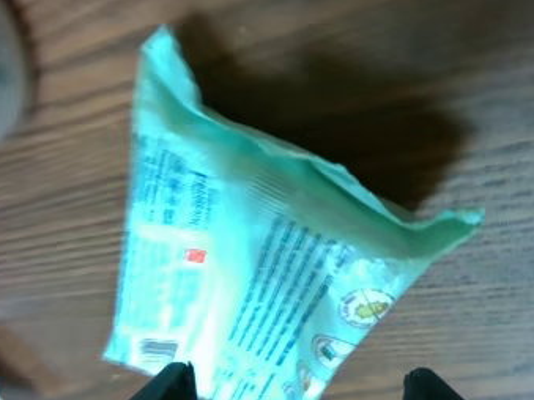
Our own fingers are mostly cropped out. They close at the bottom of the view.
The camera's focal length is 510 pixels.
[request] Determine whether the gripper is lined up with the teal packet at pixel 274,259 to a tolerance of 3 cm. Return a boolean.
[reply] true
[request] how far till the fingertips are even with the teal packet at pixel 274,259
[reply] 0.029 m
